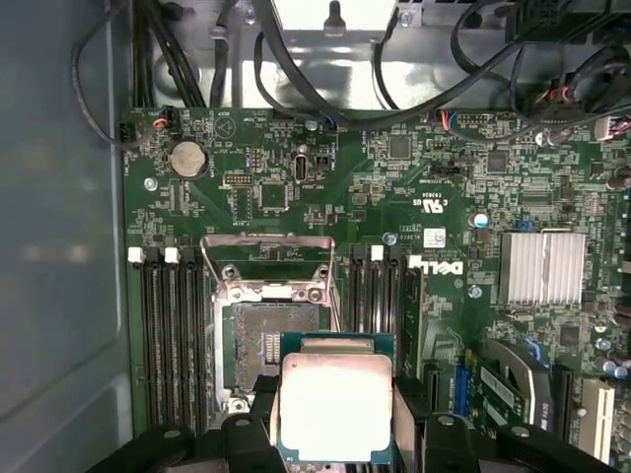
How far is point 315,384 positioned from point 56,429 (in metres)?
0.129

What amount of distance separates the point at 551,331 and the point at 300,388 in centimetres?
18.4

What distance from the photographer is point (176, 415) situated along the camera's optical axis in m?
0.246

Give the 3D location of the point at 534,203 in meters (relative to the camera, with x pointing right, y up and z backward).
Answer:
(0.134, 0.023, -0.236)

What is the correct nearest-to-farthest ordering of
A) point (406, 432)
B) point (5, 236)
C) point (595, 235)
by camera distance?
point (406, 432) → point (5, 236) → point (595, 235)

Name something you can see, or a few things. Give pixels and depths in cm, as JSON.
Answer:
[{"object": "finned heatsink", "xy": [542, 267], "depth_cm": 23.1}, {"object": "open socket", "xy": [264, 340], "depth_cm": 23.7}, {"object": "cpu", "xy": [335, 404], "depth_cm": 14.5}]

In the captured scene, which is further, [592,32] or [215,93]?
[215,93]

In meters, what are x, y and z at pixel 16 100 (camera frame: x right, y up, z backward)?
(-0.118, 0.056, -0.152)

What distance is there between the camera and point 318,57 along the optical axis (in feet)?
0.785

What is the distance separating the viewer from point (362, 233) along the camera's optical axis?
0.237 m

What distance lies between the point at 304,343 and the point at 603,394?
0.688 feet

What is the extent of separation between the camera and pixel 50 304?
0.173 metres

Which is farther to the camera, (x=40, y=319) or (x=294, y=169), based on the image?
(x=294, y=169)

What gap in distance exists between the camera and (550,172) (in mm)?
234

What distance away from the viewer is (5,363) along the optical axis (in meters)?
0.147

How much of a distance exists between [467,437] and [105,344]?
19.9 cm

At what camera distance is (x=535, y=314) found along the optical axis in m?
0.243

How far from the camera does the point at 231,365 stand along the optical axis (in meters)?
0.241
